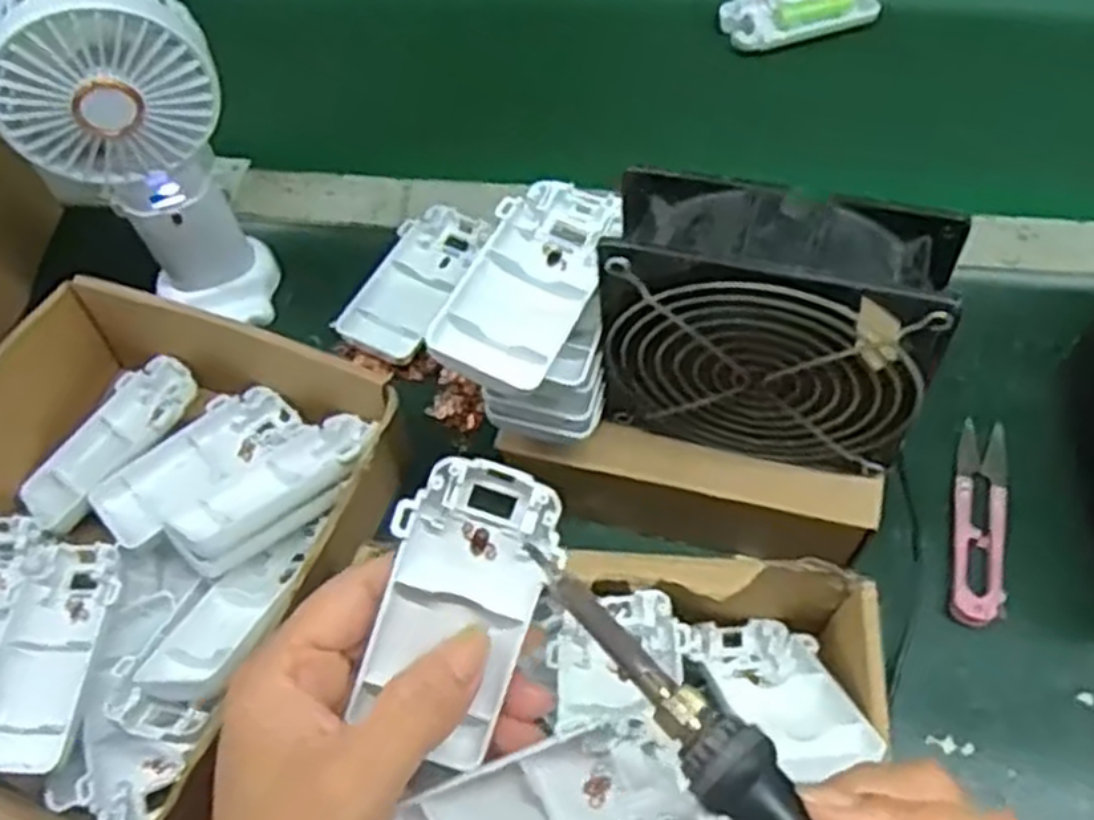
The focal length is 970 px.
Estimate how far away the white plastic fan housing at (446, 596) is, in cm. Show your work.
Edges: (539, 482), (427, 761)
Actual size: about 9.4 cm
Apparent size = sqrt((539 - 427)^2 + (761 - 482)^2) = 301 px
Distance = focal length * actual size / apparent size = 970 * 9.4 / 301 = 30.3 cm
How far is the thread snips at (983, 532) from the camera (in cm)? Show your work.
Edges: (970, 418), (963, 625)
Actual size: about 9.5 cm
Apparent size = sqrt((970 - 963)^2 + (625 - 418)^2) = 207 px
Distance = focal length * actual size / apparent size = 970 * 9.5 / 207 = 44.5 cm
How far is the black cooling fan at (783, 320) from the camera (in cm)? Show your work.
Edges: (600, 283), (952, 337)
Actual size: about 13.6 cm
Apparent size = sqrt((952 - 600)^2 + (337 - 283)^2) = 356 px
Distance = focal length * actual size / apparent size = 970 * 13.6 / 356 = 37.1 cm
